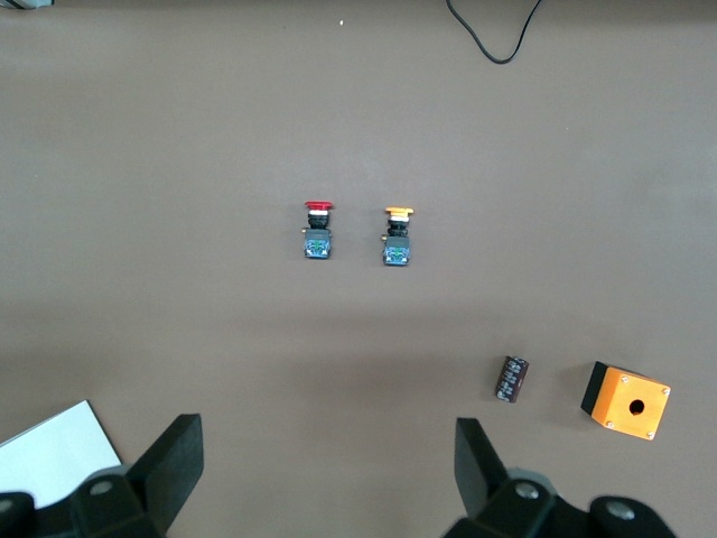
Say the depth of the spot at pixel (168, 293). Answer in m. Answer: 0.638 m
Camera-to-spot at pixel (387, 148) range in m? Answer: 0.619 m
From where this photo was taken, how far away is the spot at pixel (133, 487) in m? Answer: 0.113 m
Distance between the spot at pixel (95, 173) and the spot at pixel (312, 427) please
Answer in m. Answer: 0.491 m
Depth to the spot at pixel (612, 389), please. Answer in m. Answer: 0.593 m
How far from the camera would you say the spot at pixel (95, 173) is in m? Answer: 0.624 m
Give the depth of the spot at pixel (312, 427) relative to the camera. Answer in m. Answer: 0.654 m
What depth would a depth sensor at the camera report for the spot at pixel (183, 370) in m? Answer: 0.648 m
